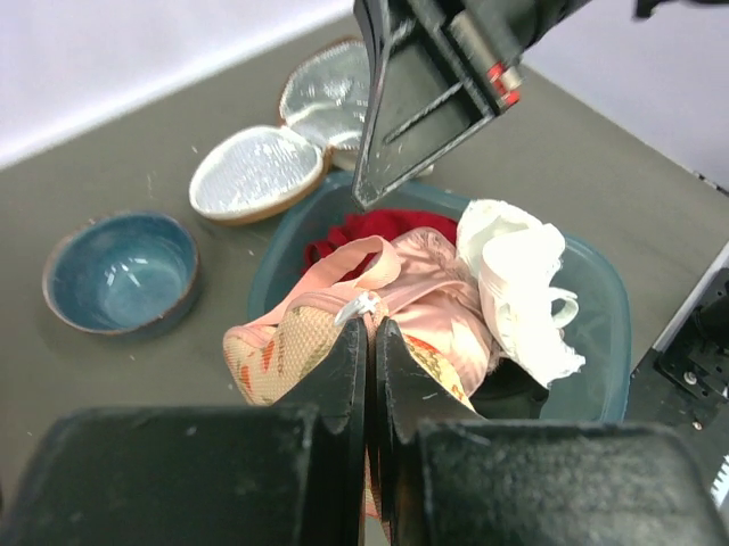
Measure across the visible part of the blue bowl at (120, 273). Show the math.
Real size ≈ 12.1 cm
Opposite edges: (120, 216), (120, 333)
Apparent size = 333 − 216 = 117 px
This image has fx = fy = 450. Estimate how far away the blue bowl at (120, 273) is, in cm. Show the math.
Distance from the camera = focal length × real size ÷ apparent size = 450 × 12.1 ÷ 117 = 46.5 cm
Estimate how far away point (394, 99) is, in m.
0.23
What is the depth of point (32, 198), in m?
0.54
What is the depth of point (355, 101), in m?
0.63
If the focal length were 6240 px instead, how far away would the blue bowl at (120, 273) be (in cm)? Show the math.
Distance from the camera = focal length × real size ÷ apparent size = 6240 × 12.1 ÷ 117 = 645.3 cm
